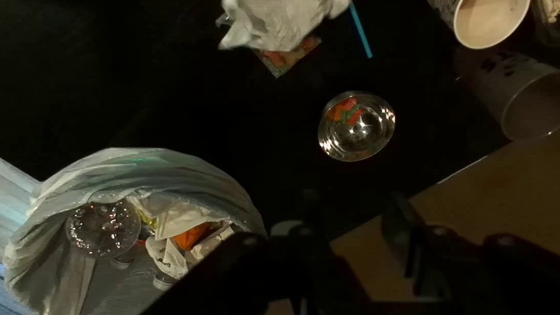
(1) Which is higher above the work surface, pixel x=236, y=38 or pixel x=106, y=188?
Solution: pixel x=106, y=188
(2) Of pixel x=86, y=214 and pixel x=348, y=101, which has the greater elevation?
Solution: pixel x=86, y=214
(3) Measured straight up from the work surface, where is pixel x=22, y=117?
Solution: 0.0 centimeters
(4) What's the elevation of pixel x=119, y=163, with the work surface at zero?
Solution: 21.9 centimeters
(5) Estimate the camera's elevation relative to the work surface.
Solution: 53.9 centimeters
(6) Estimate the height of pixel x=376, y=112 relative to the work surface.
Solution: 3.5 centimeters
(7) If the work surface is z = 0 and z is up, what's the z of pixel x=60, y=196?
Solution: 25.8 centimeters
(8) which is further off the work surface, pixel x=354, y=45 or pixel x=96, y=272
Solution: pixel x=96, y=272
